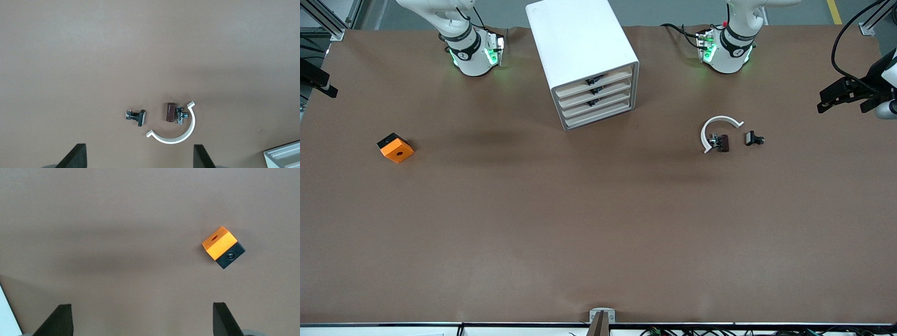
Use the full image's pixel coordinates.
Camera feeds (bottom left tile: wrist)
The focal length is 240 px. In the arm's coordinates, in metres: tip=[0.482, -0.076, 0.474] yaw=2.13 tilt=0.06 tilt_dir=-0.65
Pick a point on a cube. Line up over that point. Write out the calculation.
Cube: pixel (223, 246)
Where the gripper would land: (162, 217)
Gap right in the picture ≈ 0.144 m
Gap up in the picture ≈ -0.063 m
Picture right, in the arm's axes = (cos(yaw), sin(yaw)) = (cos(2.13), sin(2.13)) = (-0.531, 0.848)
Picture up, in the arm's axes = (-sin(yaw), cos(yaw)) = (-0.848, -0.531)
Move = gap right × picture right + gap up × picture up = 0.144 × (-0.531, 0.848) + (-0.063) × (-0.848, -0.531) = (-0.023, 0.156) m
New position = tip + move = (0.482, -0.076) + (-0.023, 0.156) = (0.459, 0.080) m
Distance to move = √((-0.023)² + 0.156²) = 0.158 m
Lined up before the move (within 0.02 m)? 0.158 ≥ 0.02, so no
